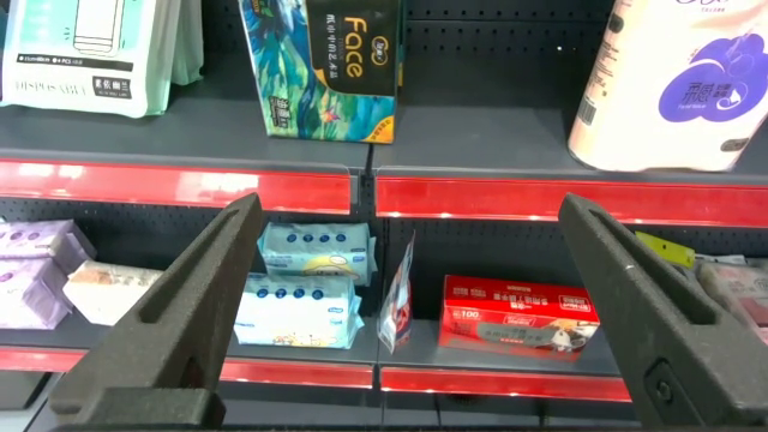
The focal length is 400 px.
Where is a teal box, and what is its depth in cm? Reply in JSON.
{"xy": [324, 42], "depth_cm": 35.4}
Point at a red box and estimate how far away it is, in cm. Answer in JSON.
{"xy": [519, 318], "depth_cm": 62.1}
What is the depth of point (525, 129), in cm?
45.0
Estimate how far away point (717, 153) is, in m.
0.370
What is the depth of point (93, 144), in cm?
41.1
